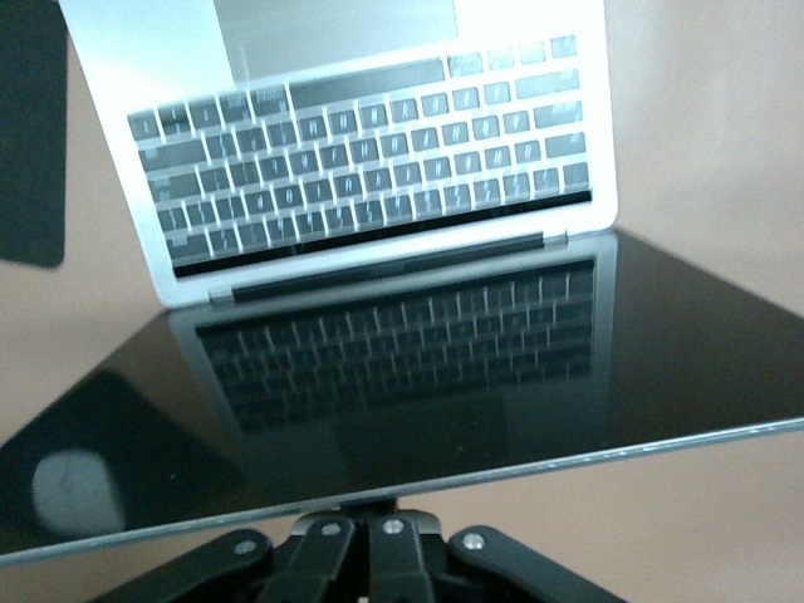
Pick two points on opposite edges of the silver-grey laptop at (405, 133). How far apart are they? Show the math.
Real size ≈ 30.5 cm
Endpoints: (112, 153), (611, 119)
Size in pixels = √((611 − 112)² + (153 − 119)²) = 500 px
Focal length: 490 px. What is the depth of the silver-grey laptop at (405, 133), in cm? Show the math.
Depth = focal length × real size / size in pixels = 490 × 30.5 / 500 = 29.9 cm
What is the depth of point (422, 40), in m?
0.282
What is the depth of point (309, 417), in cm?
18.6
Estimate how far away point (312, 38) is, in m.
0.280
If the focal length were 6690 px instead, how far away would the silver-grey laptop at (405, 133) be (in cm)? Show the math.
Depth = focal length × real size / size in pixels = 6690 × 30.5 / 500 = 408.1 cm
